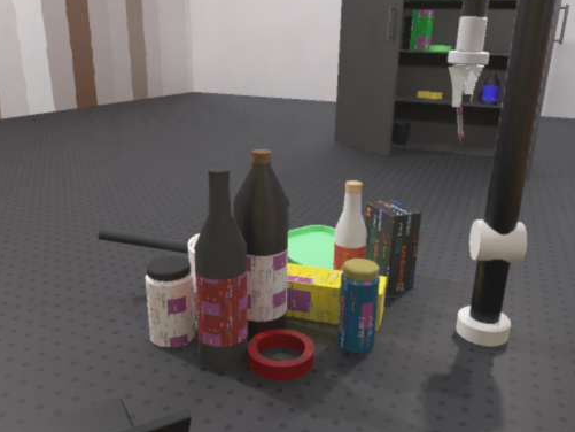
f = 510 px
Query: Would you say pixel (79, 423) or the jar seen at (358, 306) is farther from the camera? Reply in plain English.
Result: My answer is the jar seen at (358, 306).
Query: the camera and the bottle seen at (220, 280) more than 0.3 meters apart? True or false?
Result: True.
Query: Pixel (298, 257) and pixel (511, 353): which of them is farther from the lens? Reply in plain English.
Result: Pixel (298, 257) sits farther back.
